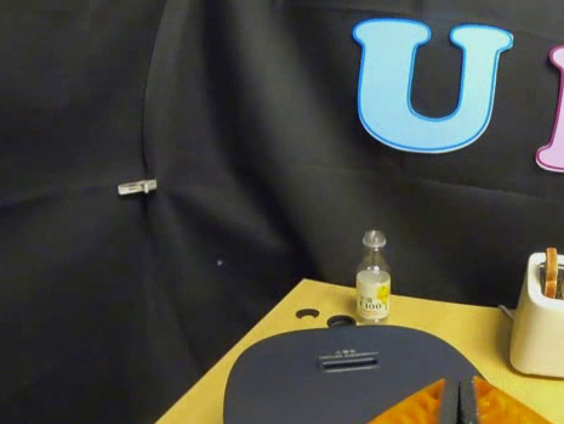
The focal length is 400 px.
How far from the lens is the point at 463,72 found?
663 mm

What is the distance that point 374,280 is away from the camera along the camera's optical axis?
0.66 meters

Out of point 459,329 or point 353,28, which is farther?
point 353,28

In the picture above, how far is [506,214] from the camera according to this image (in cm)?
67.8

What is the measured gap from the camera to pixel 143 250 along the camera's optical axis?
98.2 cm

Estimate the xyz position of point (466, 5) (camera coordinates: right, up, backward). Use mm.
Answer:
(329, 491, -629)

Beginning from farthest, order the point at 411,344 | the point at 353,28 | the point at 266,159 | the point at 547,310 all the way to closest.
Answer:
the point at 266,159, the point at 353,28, the point at 547,310, the point at 411,344

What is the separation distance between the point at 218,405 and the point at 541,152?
77.1 cm

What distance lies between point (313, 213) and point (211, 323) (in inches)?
18.44

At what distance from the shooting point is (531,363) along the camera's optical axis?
18.04 inches

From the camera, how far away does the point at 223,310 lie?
1.01 metres

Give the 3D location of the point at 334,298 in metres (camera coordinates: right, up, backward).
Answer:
(0.102, -0.205, -0.802)

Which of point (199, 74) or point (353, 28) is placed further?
point (199, 74)

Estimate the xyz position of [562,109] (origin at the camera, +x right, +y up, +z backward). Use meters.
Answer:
(0.526, 0.236, -0.583)

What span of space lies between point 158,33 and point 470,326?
1073mm

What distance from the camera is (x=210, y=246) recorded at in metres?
0.99

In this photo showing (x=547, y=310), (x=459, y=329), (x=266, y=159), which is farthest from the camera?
(x=266, y=159)

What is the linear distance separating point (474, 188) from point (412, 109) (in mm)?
224

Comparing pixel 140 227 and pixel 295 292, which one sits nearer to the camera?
pixel 295 292

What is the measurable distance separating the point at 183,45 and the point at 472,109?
0.75 meters

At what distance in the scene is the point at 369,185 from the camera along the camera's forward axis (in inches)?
31.17

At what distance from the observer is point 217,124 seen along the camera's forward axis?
0.93 meters

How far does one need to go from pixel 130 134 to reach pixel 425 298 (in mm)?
832
